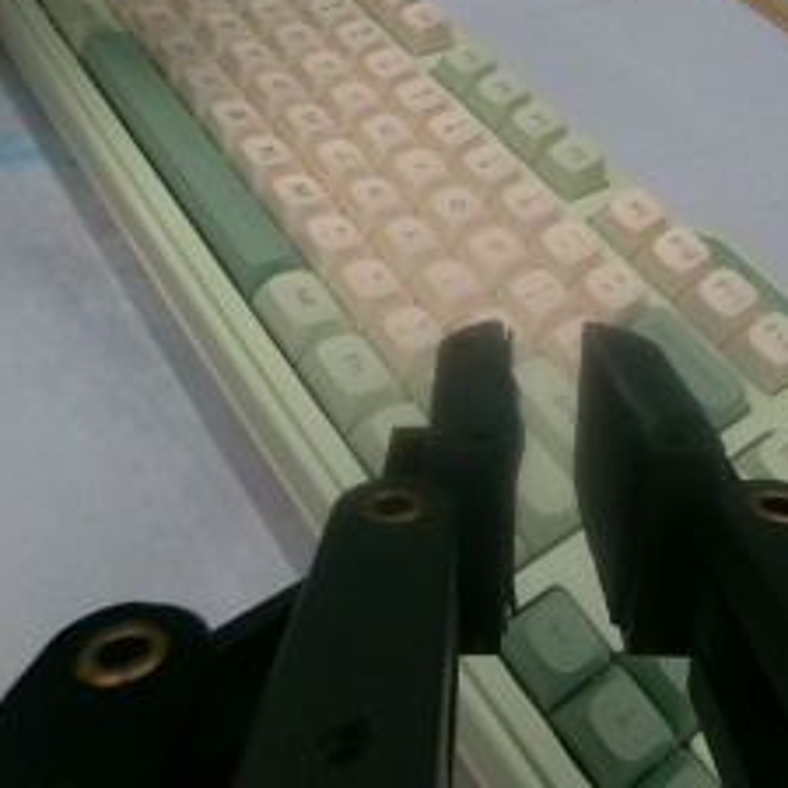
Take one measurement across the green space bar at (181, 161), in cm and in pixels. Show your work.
Actual span ≈ 1.7 cm
Endpoints: (163, 176), (210, 140)
Apparent span = √((210 - 163)² + (176 - 140)²) = 59 px
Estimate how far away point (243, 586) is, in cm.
16.9
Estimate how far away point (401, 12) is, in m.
0.274
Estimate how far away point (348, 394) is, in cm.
17.3
